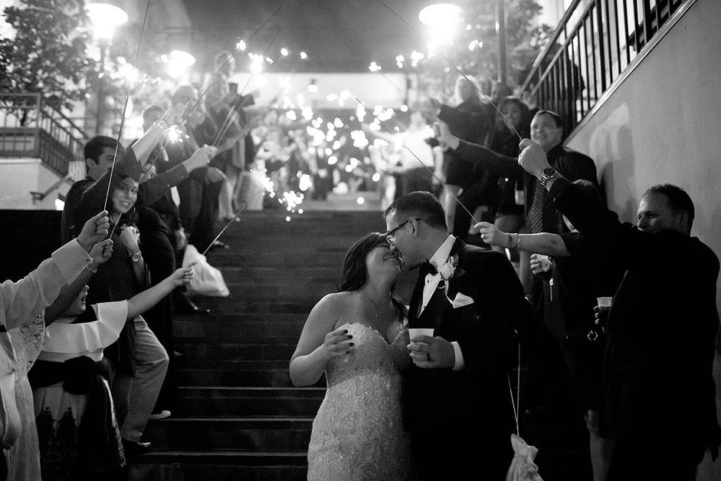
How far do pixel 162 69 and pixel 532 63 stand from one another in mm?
7184

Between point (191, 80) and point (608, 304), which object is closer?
point (608, 304)

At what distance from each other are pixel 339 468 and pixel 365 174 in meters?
15.8

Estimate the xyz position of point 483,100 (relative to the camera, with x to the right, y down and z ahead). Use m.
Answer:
(1.39, -1.58, 7.85)

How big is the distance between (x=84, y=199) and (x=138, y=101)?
9620mm

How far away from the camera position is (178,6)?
1790cm

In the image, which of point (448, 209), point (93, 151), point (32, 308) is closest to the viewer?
point (32, 308)

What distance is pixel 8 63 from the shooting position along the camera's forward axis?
1149cm

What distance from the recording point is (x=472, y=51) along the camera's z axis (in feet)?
38.5

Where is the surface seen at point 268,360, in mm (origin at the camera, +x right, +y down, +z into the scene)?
(-789, 1033, 5963)

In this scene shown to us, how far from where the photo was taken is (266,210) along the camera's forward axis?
37.1 feet

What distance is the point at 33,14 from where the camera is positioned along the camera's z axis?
1160 cm

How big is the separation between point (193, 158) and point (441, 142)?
1.97 meters

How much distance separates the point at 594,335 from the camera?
4117mm

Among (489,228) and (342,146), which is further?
(342,146)

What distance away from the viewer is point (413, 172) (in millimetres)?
9671

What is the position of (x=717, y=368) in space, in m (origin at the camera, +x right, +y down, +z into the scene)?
(1.94, 0.69, 3.77)

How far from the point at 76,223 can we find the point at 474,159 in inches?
118

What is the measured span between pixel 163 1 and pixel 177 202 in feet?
34.5

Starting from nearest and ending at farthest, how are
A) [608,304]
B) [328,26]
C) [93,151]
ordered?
[608,304] < [93,151] < [328,26]

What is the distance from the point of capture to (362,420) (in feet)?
10.8

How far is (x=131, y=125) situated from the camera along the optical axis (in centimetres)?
1636

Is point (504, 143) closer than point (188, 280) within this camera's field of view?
No
